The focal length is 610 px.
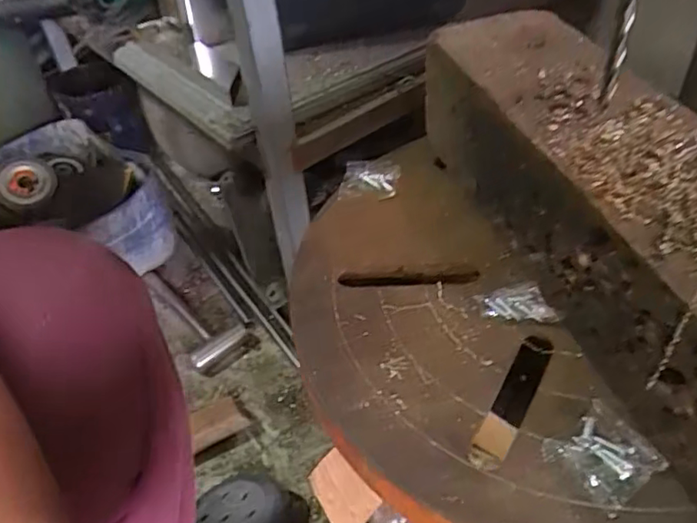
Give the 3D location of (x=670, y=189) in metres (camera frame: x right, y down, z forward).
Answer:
(0.132, -0.030, 0.250)

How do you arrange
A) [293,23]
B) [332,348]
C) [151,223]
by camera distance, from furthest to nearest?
[151,223] > [293,23] > [332,348]

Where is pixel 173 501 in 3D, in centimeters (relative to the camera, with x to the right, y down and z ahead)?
(-13.7, 18.7, 47.5)

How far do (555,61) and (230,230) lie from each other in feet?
3.080

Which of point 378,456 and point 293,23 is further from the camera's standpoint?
point 293,23

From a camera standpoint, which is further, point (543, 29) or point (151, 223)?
point (151, 223)

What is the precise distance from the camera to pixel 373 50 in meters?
0.843

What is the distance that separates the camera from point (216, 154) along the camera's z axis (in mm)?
1184

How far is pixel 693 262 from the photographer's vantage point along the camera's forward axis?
8.66 inches

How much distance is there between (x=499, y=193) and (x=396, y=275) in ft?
0.235

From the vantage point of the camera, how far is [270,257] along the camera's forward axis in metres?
1.075

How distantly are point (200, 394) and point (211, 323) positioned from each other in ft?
0.461

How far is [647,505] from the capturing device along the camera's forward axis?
237 millimetres

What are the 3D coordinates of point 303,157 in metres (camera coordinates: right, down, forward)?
(-0.058, -0.134, 0.780)

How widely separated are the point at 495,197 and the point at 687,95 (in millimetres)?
202

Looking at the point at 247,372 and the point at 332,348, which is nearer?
the point at 332,348

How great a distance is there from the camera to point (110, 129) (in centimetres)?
138.2

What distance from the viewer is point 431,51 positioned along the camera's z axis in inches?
14.06

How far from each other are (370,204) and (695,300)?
0.209 meters

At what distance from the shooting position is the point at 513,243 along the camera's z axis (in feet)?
1.095

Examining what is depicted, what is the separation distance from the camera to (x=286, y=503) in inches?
29.66

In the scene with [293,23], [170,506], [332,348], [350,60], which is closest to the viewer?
[332,348]

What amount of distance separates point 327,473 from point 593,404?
0.335 m
